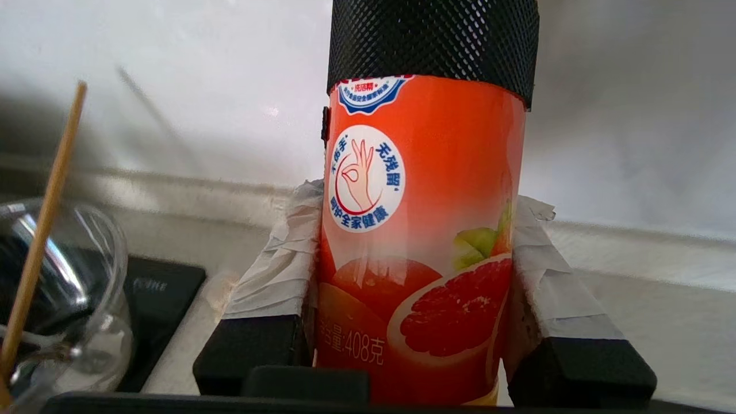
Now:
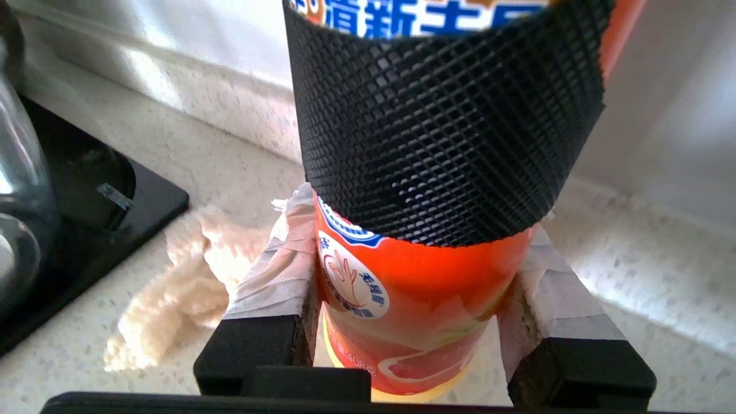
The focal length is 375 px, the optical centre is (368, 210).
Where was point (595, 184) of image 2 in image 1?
hidden
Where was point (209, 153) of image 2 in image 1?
[198, 237]
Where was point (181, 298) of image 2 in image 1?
hidden
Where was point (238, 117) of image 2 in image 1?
[216, 208]
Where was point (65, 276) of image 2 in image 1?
[149, 340]
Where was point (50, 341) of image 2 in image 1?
[161, 378]
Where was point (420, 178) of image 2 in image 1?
moved
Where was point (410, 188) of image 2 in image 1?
moved
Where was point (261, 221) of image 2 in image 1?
hidden
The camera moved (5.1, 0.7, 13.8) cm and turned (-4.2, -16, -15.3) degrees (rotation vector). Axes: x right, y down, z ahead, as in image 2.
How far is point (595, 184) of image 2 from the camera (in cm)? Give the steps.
In image 1: hidden, so can't triangulate
Depth: about 15.6 cm
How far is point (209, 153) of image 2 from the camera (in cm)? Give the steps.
In image 1: (198, 237)
Lens distortion: small
With the camera's turn undone = (198, 237) rotated by (4.2, 16, 15.3) degrees = (314, 180)
Parallax in x = 314 - 209 = 105 px
Pixels from centre = 314 - 368 = -54 px
Depth = (focal length * move right - pixels from centre * move ahead) / parallax = (375 * 5.1 - (-54) * 13.8) / 105 = (1912.5 - (-745.2)) / 105 = 2657.7 / 105 = 25.3 cm
